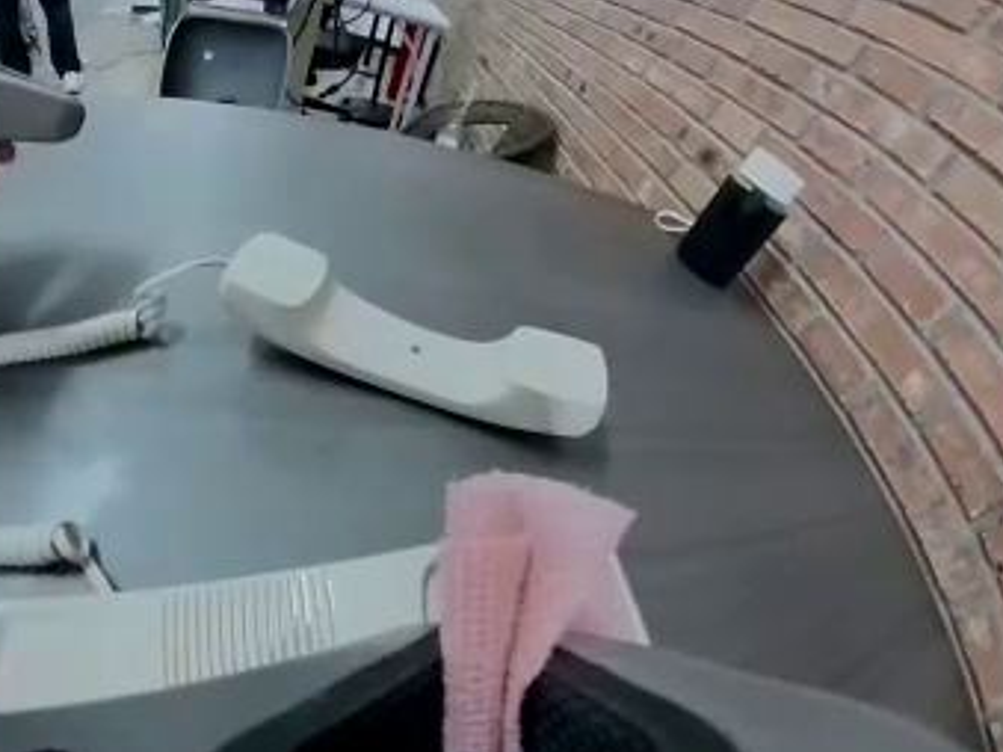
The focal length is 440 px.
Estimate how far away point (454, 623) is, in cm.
8.4
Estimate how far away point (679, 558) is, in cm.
23.3
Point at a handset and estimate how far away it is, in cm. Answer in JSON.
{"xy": [409, 341], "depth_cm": 23.3}
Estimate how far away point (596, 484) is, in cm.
24.5
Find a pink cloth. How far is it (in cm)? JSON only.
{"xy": [498, 620], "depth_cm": 8.4}
